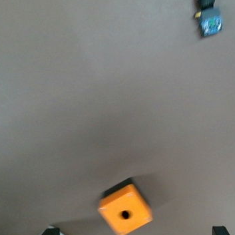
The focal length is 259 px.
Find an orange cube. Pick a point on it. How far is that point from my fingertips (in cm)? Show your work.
Where the fingertips would meet: at (136, 231), depth ≈ 16.4 cm
Orange cube: at (126, 209), depth ≈ 49.6 cm
Ahead = object depth − fingertip depth = 49.6 − 16.4 = 33.2 cm
Right of the fingertips ≈ -4.1 cm
Down from the fingertips ≈ 7.7 cm
Distance = √(ahead² + right² + down²) = √(33.2² + (-4.1)² + 7.7²) = 34.3 cm
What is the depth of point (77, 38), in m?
0.45
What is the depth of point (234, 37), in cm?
46.7
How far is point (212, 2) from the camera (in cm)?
42.3
